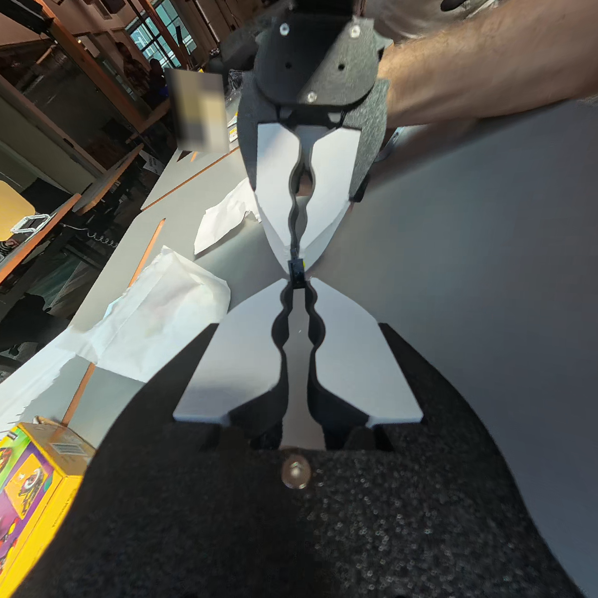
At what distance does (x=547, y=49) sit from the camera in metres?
0.17

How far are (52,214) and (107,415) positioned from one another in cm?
205.3

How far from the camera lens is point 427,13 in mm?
633

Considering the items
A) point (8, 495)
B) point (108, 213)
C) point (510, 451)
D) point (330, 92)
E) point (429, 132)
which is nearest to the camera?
point (510, 451)

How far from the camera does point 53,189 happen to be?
9.097 feet

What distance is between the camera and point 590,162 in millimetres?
172

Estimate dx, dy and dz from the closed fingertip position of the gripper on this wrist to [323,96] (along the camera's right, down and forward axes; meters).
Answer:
(0.015, -0.109, 0.002)

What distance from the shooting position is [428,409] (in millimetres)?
65

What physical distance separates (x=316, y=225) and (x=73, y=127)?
671.7cm

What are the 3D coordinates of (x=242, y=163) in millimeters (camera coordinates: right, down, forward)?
(-123, -293, 542)

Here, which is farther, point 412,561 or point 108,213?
point 108,213

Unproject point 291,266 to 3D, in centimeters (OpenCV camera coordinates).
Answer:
(-0.4, -1.9, 14.4)

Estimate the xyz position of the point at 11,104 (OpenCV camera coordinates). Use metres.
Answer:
(-4.477, -3.029, 3.901)

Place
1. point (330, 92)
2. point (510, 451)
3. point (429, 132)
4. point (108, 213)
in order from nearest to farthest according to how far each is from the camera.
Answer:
point (510, 451)
point (330, 92)
point (429, 132)
point (108, 213)

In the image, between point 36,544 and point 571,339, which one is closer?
point 571,339

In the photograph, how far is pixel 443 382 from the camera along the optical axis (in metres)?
0.07

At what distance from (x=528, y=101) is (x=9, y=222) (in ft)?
7.78

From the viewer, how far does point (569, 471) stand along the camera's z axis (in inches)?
4.02

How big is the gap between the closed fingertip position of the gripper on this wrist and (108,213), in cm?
270.6

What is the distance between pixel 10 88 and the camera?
12.459ft

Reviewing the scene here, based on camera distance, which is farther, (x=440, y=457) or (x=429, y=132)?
(x=429, y=132)

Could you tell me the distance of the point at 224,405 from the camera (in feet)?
0.22

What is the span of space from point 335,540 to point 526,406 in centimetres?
12.8

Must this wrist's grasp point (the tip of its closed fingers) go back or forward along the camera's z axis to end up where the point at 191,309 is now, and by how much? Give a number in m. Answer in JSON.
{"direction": "forward", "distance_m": 0.085}

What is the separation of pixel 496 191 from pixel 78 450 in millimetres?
416

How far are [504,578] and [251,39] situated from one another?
5.296ft

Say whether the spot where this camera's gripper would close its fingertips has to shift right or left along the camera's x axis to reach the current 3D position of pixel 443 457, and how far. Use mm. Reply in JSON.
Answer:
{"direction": "right", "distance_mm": 32}
